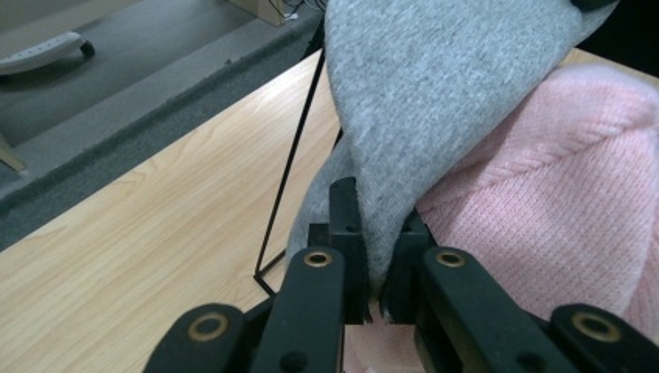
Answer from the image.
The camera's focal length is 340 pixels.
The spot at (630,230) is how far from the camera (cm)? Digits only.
8.5

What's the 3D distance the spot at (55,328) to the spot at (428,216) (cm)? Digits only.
30.9

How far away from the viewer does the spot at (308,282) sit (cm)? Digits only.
6.6

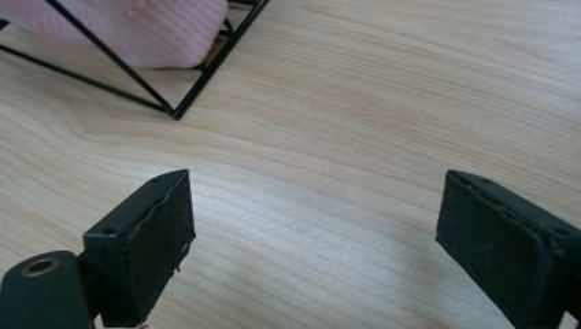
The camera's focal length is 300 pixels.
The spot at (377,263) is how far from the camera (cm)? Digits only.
11.6

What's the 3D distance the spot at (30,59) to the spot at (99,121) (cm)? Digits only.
8.8

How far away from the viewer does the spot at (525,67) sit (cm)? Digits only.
14.9

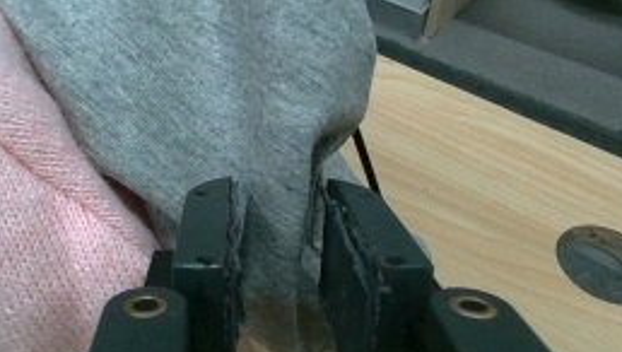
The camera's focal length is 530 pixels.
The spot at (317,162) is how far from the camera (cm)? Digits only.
10.3

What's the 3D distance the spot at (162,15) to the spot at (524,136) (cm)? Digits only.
30.3

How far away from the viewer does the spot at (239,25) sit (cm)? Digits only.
10.9

